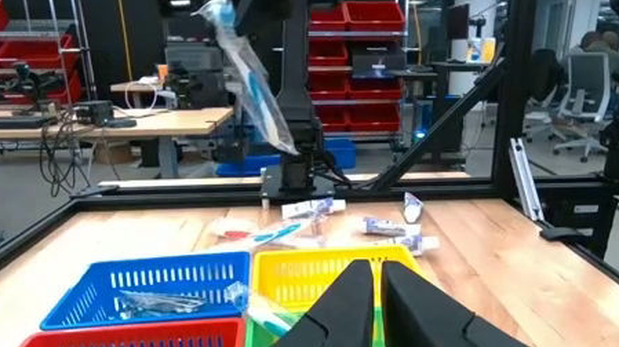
depth to the surface at (x=320, y=167):
0.782 m
the surface at (x=210, y=230) or the surface at (x=62, y=53) nearer camera:
the surface at (x=210, y=230)
the surface at (x=434, y=214) range from camera:
0.694 m
